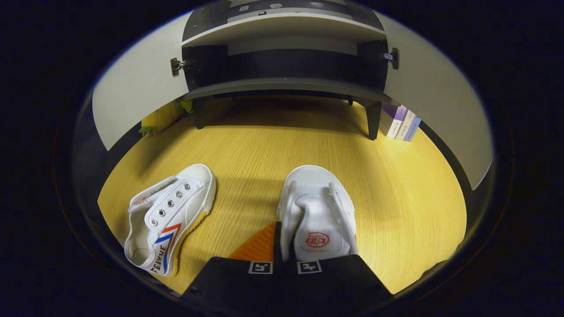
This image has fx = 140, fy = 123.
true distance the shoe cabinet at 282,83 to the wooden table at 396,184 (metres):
0.29
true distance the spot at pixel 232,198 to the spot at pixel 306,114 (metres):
0.32
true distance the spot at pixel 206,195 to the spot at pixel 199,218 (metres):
0.04
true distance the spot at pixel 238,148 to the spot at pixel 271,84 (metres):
0.16
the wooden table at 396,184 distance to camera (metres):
0.19
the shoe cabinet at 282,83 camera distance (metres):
0.21
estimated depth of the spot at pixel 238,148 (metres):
0.28
